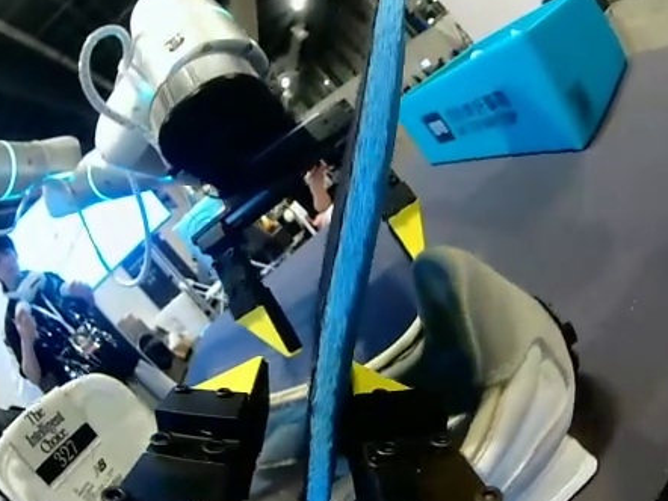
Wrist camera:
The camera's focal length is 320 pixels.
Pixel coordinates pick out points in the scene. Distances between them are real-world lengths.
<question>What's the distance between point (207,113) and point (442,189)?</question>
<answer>40.6 cm</answer>
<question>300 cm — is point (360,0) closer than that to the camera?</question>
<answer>no</answer>
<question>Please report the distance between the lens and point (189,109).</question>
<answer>12.8 cm</answer>
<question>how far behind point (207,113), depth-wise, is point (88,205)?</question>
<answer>31.1 cm</answer>
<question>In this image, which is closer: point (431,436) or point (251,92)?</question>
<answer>point (431,436)</answer>
